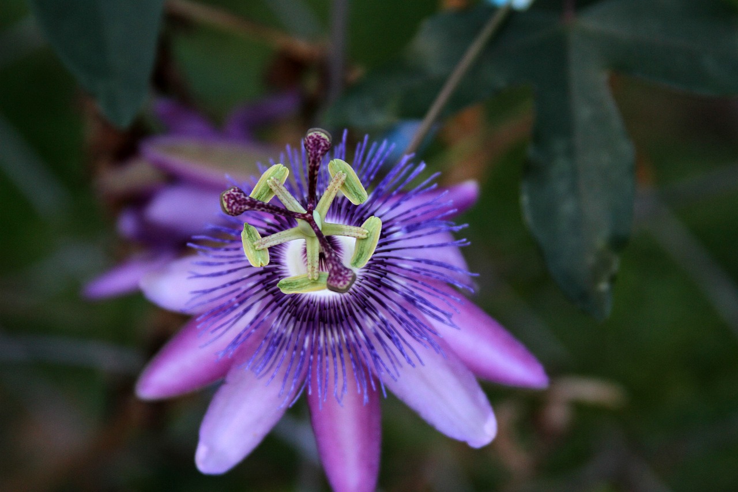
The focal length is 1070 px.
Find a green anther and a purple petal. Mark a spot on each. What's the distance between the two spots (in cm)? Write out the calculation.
Green anther: at (366, 242), depth ≈ 21.3 cm
Purple petal: at (206, 158), depth ≈ 25.2 cm
Offset across the image ≈ 4.3 cm
Depth offset = 25.2 - 21.3 = 3.9 cm
Distance = √(offset across the image² + depth offset²) = √(4.3² + 3.9²) = 5.8 cm
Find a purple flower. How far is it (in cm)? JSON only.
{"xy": [331, 313], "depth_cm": 23.4}
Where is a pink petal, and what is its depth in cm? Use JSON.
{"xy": [489, 347], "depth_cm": 22.1}
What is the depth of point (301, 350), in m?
0.225
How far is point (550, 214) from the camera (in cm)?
24.1
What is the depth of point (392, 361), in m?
0.221
